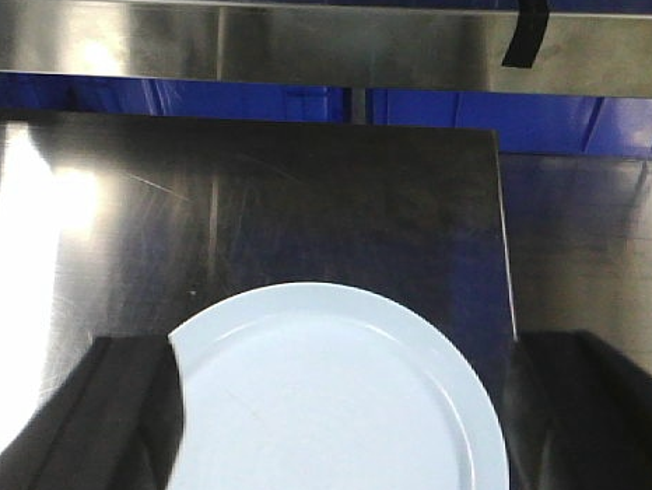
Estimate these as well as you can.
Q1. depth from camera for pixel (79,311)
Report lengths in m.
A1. Approx. 0.393 m

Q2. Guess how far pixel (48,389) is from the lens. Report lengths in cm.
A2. Approx. 36.4 cm

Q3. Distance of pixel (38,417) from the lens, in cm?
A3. Approx. 9.1 cm

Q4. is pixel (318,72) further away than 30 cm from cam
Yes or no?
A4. Yes

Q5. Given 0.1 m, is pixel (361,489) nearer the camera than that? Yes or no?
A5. No

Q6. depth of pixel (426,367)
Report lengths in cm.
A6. Approx. 35.9 cm

